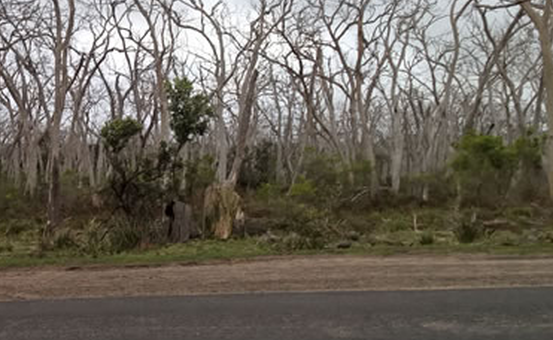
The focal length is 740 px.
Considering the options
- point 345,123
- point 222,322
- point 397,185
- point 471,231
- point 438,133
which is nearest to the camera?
point 222,322

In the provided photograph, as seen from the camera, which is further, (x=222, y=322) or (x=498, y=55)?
(x=498, y=55)

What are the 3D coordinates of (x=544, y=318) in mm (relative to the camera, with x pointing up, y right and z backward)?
(-1376, 2490, -7261)

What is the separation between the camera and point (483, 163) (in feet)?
84.9

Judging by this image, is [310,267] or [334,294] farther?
[310,267]

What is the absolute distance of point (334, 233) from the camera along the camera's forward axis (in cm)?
1653

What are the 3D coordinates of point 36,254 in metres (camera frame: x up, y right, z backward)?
(-1.68, -4.75, -14.31)

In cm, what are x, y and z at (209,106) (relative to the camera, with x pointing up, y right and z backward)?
(159, -169, -1837)

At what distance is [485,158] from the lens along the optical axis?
25.7m

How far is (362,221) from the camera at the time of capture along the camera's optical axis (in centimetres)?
2081

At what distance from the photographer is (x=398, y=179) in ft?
105

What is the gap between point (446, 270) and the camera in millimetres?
10780

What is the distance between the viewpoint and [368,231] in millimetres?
18842

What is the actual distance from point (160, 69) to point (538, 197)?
15707 millimetres

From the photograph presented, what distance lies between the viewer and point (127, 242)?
15.3 meters

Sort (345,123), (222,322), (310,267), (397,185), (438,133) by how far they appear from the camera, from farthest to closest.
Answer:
(345,123) > (438,133) > (397,185) > (310,267) > (222,322)

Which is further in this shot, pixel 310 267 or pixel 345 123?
pixel 345 123

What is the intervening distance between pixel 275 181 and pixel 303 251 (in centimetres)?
2449

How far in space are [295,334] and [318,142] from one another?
50.8m

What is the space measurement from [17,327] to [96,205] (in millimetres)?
15516

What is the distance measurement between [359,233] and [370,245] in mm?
2627

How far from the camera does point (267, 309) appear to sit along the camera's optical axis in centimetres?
795

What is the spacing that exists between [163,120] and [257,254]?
12.4m
